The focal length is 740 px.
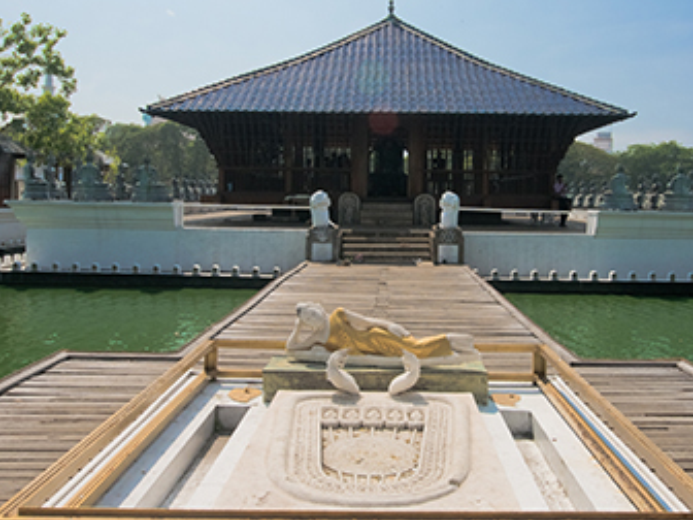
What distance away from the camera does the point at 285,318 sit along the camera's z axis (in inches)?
378

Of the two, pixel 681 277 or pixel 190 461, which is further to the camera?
pixel 681 277

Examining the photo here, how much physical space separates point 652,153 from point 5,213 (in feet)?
217

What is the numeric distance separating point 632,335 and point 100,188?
1251 cm

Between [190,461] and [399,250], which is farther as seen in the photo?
[399,250]

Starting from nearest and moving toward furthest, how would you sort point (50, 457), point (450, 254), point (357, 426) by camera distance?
point (357, 426) → point (50, 457) → point (450, 254)

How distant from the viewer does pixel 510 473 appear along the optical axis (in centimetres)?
380

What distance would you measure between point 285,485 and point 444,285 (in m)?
9.85

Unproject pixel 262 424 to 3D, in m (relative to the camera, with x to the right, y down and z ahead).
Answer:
(-0.45, 0.90, 4.00)

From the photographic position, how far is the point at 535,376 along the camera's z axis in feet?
18.3

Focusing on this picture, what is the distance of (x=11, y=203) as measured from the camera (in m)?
18.5

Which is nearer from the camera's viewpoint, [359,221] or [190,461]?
[190,461]

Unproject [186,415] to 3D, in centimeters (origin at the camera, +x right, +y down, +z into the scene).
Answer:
(-105, 103, 490)

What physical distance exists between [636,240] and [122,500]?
15726mm

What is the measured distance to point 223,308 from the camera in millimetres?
14944

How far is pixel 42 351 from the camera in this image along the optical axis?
1112cm

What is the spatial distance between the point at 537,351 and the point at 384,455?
2.30 meters

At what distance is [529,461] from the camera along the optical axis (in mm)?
4443

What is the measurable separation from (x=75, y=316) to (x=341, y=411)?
11.3 meters

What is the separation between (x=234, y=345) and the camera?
5.66 meters

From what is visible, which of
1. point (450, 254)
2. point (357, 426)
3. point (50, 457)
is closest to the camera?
point (357, 426)

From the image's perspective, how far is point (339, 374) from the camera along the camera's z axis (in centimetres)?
451

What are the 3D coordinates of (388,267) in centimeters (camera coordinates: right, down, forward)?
(90, 16, 1537)
